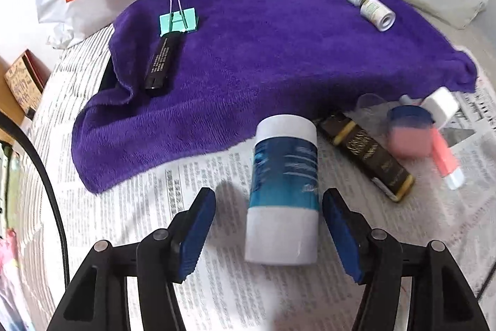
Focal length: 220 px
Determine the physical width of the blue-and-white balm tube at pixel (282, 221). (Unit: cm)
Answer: Looks like 3.3 centimetres.
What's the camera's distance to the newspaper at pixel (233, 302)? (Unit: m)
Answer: I'd say 0.093 metres.
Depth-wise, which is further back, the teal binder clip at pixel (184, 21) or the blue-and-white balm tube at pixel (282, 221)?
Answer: I think the teal binder clip.
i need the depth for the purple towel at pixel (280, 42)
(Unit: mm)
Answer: About 185 millimetres.
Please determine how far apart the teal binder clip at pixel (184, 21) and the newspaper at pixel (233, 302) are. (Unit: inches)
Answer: ~9.6 inches
